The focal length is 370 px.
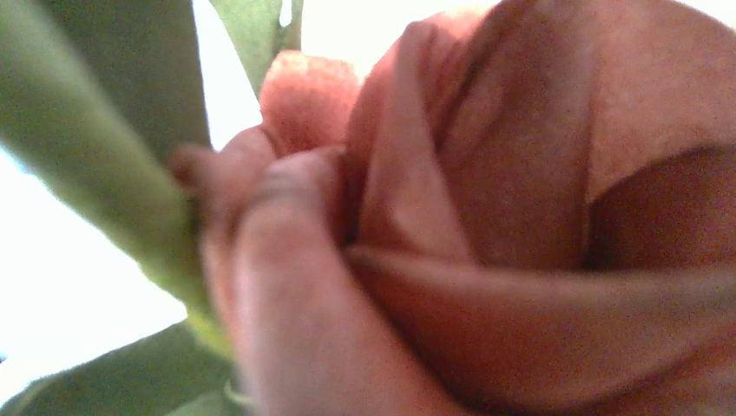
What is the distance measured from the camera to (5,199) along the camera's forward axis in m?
0.533

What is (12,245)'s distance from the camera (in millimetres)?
569

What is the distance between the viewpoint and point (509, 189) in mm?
76

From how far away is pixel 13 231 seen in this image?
55.6 cm

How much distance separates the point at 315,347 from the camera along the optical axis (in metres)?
0.055
